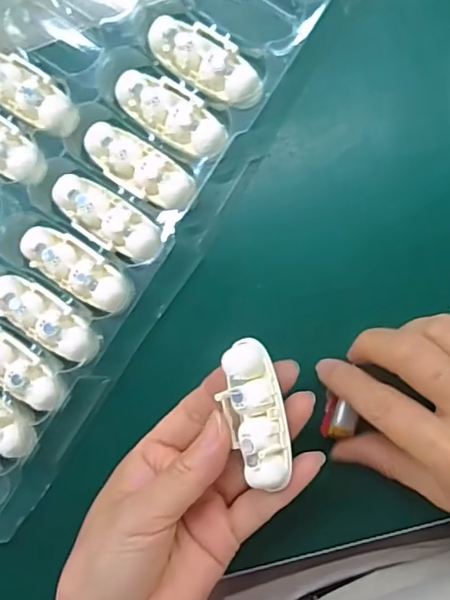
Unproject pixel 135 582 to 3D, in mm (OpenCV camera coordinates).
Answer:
(-36, 114, 221)

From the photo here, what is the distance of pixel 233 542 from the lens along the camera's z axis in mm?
242

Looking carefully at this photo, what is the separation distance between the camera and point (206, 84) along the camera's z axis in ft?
0.942

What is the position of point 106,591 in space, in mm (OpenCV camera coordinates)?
(-48, 118, 221)

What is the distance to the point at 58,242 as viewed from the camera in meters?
0.293

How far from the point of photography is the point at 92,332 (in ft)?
0.932

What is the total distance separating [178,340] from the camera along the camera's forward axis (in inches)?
11.98

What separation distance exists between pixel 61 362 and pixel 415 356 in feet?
0.577

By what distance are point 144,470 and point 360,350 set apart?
0.115 m

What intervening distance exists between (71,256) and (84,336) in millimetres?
42

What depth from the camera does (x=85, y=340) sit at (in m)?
0.284

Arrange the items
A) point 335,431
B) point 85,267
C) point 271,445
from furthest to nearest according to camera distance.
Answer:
point 85,267
point 335,431
point 271,445

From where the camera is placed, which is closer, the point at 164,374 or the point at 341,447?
the point at 341,447

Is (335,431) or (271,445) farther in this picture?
(335,431)

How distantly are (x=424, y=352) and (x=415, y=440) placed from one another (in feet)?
0.118

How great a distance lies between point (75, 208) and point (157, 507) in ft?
0.505

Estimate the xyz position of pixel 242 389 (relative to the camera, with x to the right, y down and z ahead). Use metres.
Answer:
(0.007, 0.037, 0.228)

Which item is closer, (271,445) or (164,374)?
(271,445)

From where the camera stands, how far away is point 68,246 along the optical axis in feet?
0.960

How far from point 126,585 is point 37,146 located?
0.217 meters

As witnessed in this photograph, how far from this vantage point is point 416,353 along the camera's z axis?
22.5cm

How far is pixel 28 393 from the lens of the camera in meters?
0.289

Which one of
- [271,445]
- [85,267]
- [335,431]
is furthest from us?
[85,267]
